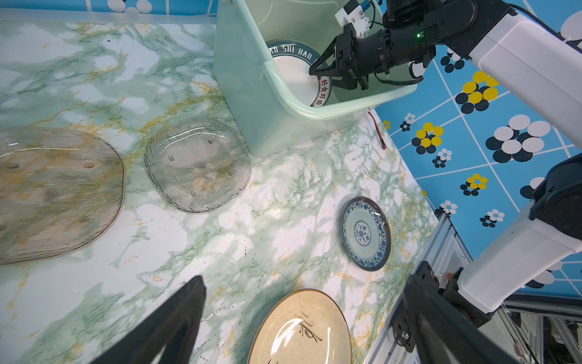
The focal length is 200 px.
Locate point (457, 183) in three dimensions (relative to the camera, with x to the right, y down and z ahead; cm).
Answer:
(48.8, 3.5, 63.2)

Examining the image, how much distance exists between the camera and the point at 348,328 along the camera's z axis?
13.83 inches

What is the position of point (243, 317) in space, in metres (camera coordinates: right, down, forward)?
(-0.086, 0.207, 0.307)

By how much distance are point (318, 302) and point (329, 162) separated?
11.03 inches

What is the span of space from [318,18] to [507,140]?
1.814 ft

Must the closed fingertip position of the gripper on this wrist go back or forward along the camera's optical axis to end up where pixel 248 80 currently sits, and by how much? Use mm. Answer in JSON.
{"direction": "forward", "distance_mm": 202}

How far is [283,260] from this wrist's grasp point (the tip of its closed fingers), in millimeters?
290

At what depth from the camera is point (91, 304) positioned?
235 mm

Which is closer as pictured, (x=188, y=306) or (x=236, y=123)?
(x=188, y=306)

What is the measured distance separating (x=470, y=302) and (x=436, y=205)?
403 millimetres

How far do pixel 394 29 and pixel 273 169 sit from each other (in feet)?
0.982

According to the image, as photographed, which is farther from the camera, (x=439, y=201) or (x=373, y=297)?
(x=439, y=201)

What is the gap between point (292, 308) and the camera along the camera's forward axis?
1.103 ft

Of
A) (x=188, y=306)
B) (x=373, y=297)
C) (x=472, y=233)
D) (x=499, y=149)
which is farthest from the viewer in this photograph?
(x=472, y=233)

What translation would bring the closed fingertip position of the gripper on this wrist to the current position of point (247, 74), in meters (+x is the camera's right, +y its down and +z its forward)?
(-0.077, -0.182, 0.200)

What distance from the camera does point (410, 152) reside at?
2.282 ft

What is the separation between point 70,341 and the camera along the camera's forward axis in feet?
0.720

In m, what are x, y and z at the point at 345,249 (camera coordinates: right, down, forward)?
(0.094, 0.152, 0.424)

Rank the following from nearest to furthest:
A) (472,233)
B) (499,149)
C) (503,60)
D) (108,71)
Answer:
(503,60), (108,71), (499,149), (472,233)

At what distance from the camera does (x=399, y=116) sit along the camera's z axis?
2.223ft

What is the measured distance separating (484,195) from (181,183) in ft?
2.563

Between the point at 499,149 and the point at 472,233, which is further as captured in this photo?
the point at 472,233

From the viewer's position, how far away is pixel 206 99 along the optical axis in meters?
0.388

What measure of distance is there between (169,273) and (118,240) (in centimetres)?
7.5

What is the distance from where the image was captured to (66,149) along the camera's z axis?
26.2cm

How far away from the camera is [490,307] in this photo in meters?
0.332

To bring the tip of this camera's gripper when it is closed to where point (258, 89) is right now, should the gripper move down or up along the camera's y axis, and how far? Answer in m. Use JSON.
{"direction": "up", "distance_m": 0.158}
